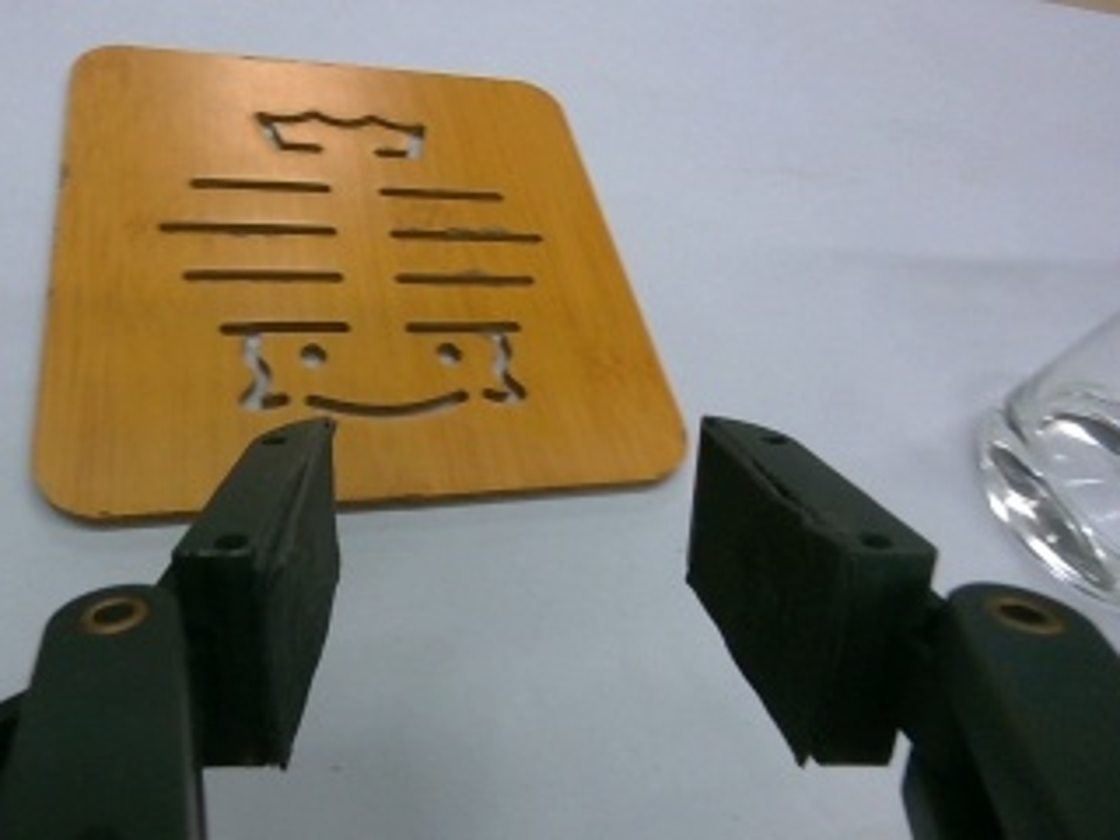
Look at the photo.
The coaster near column 334, row 250 measures 13.8 cm across.
The distance from the camera to the coaster near column 334, row 250 is 18.6 cm.
